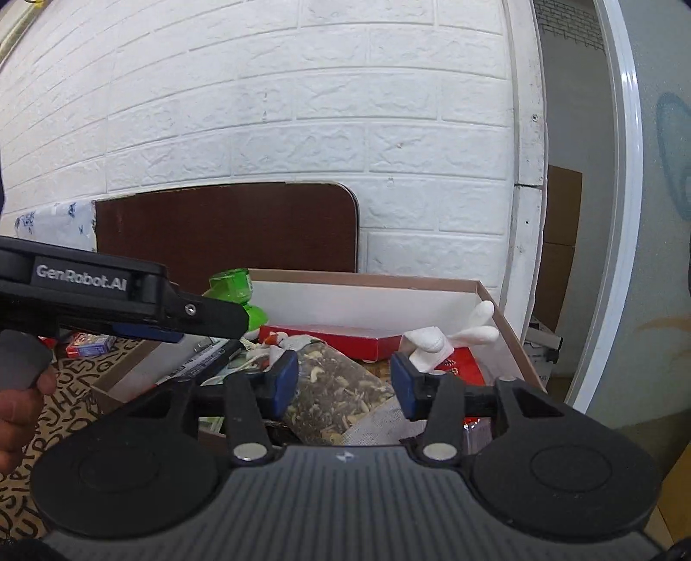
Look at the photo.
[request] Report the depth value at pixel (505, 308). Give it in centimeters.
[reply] 41.1
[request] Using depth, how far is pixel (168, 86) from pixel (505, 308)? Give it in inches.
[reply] 24.9
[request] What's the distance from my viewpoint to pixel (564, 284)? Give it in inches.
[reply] 48.4
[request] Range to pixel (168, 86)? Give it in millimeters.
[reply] 403
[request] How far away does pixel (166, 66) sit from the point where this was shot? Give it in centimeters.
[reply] 39.2
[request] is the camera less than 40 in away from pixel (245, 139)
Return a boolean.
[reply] True
